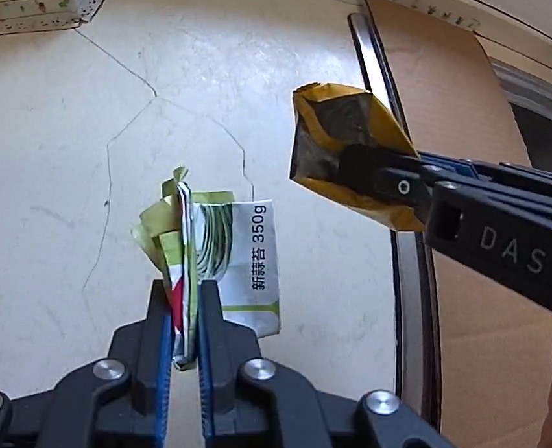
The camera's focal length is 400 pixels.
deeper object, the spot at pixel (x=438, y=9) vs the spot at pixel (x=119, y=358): spot at pixel (x=438, y=9)
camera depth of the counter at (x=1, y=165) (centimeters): 20.3
